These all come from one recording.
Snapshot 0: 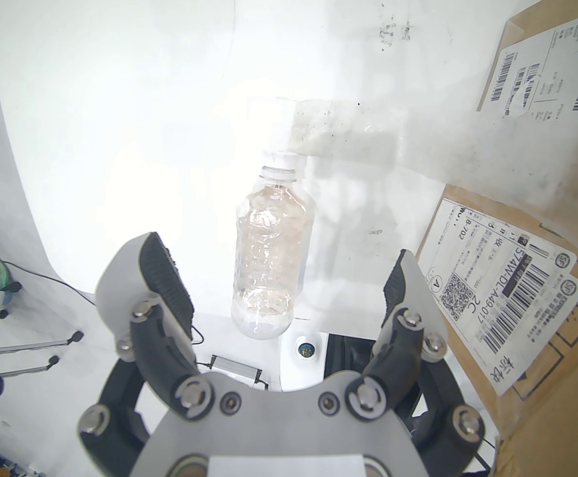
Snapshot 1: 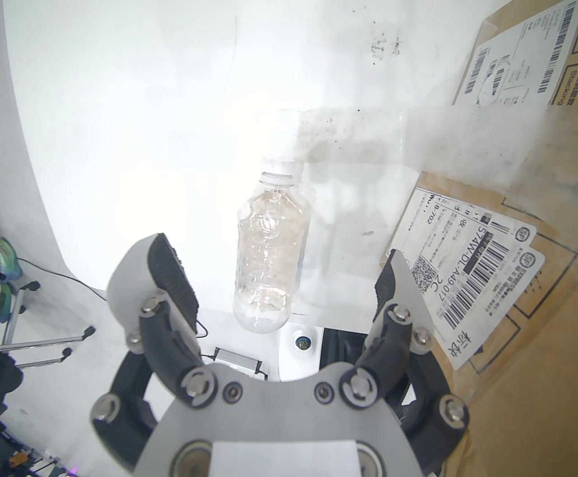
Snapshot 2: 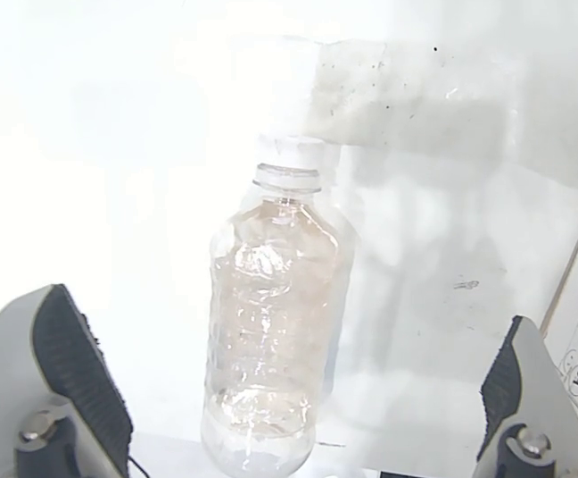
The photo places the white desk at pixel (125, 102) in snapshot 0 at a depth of eight inches.
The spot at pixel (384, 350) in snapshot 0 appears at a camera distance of three inches.
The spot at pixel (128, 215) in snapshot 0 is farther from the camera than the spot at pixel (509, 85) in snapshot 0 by four inches.
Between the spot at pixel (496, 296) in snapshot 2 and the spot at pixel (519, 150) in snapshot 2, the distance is three inches.
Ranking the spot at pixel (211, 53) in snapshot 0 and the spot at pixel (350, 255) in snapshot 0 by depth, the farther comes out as the spot at pixel (350, 255) in snapshot 0.
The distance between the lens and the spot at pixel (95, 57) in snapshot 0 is eight inches.
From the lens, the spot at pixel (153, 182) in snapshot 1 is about ten inches away.
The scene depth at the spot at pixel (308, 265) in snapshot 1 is ten inches.
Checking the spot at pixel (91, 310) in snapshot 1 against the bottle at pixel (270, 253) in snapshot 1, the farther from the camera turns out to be the spot at pixel (91, 310) in snapshot 1.
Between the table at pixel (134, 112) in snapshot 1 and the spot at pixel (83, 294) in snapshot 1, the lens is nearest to the table at pixel (134, 112) in snapshot 1.
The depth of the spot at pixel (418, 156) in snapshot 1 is eight inches.
